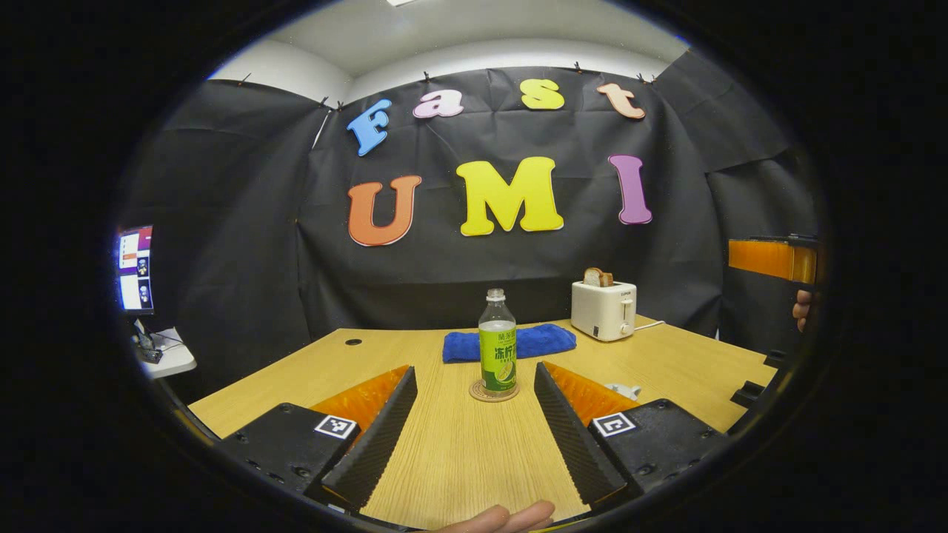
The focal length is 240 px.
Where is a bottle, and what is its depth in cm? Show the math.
Position in the image: (496, 346)
Endpoints: (479, 342), (515, 342)
Size in pixels = 515 - 479 = 36 px
Actual size ≈ 5.4 cm
Depth = focal length × actual size / size in pixels = 240 × 5.4 / 36 = 36.0 cm
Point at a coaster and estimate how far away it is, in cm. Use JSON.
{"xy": [481, 394], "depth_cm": 32.8}
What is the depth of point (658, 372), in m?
0.300
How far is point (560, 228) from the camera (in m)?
0.708
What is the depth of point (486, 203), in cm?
71.5
